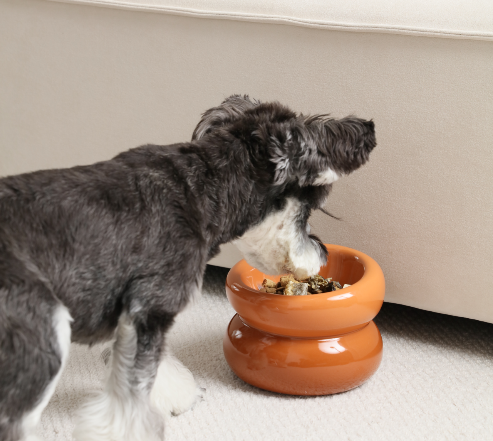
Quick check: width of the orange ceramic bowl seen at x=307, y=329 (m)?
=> 0.165 m
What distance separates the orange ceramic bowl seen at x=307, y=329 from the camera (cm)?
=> 80.1 cm
